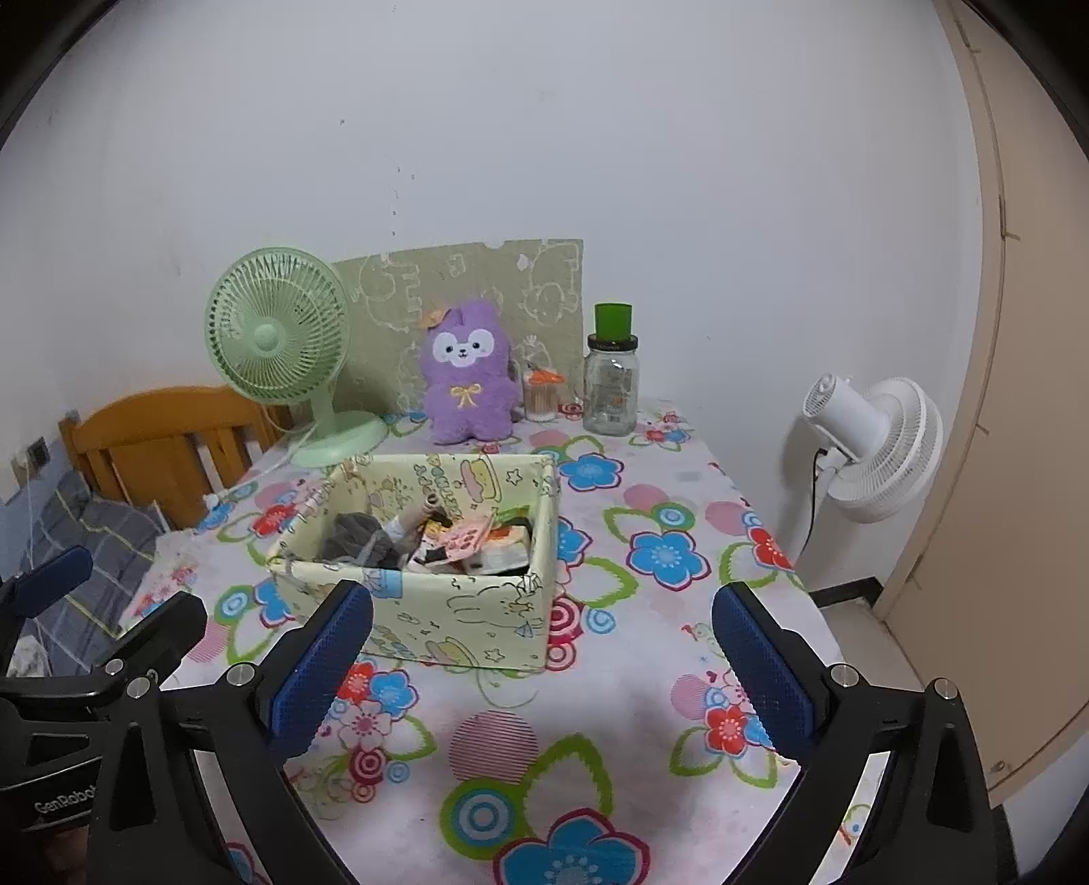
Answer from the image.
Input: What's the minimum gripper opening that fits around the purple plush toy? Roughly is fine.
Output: 13cm
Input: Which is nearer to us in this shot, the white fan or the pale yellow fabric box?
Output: The pale yellow fabric box
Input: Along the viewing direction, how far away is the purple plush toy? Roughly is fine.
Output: 57cm
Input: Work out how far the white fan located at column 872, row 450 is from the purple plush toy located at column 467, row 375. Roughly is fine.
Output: 69cm
